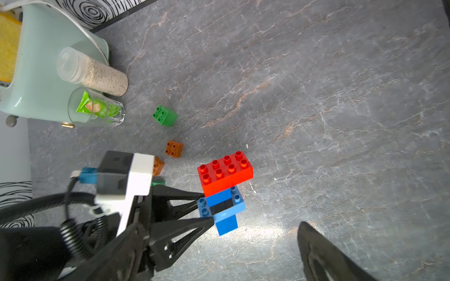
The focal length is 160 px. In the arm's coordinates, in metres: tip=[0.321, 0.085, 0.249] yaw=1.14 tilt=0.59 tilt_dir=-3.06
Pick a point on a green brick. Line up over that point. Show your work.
Green brick: at (165, 115)
Going straight down, the gripper lands at: (257, 171)
Offset right in the image ≈ -0.197 m
Offset up in the image ≈ 0.110 m
Image right, in the arm's axes = (cos(yaw), sin(yaw)) = (cos(1.14), sin(1.14)) = (0.418, 0.909)
Image up, in the arm's axes = (-sin(yaw), cos(yaw)) = (-0.909, 0.418)
Move = offset right * image right + offset up * image up = -0.197 * (0.418, 0.909) + 0.110 * (-0.909, 0.418) = (-0.182, -0.133) m
Goal = tip + move = (0.321, 0.085) + (-0.182, -0.133) = (0.139, -0.048) m
Length of the move = sqrt((-0.182)^2 + (-0.133)^2) = 0.225 m
Already lined up (within 0.02 m)? 0.225 >= 0.02, so no
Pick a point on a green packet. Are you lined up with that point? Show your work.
Green packet: at (95, 109)
Going straight down, the gripper lands at: (257, 171)
Offset right in the image ≈ -0.347 m
Offset up in the image ≈ 0.121 m
Image right, in the arm's axes = (cos(yaw), sin(yaw)) = (cos(1.14), sin(1.14)) = (0.418, 0.909)
Image up, in the arm's axes = (-sin(yaw), cos(yaw)) = (-0.909, 0.418)
Move = offset right * image right + offset up * image up = -0.347 * (0.418, 0.909) + 0.121 * (-0.909, 0.418) = (-0.255, -0.265) m
Goal = tip + move = (0.321, 0.085) + (-0.255, -0.265) = (0.066, -0.180) m
Length of the move = sqrt((-0.255)^2 + (-0.265)^2) = 0.368 m
Lined up (within 0.02 m)? 0.368 >= 0.02, so no
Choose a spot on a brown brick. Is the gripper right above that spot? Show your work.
Brown brick: at (174, 148)
Going straight down, the gripper lands at: (257, 171)
Offset right in the image ≈ -0.182 m
Offset up in the image ≈ 0.042 m
Image right, in the arm's axes = (cos(yaw), sin(yaw)) = (cos(1.14), sin(1.14)) = (0.418, 0.909)
Image up, in the arm's axes = (-sin(yaw), cos(yaw)) = (-0.909, 0.418)
Move = offset right * image right + offset up * image up = -0.182 * (0.418, 0.909) + 0.042 * (-0.909, 0.418) = (-0.114, -0.148) m
Goal = tip + move = (0.321, 0.085) + (-0.114, -0.148) = (0.207, -0.063) m
Length of the move = sqrt((-0.114)^2 + (-0.148)^2) = 0.187 m
Lined up (within 0.02 m)? 0.187 >= 0.02, so no
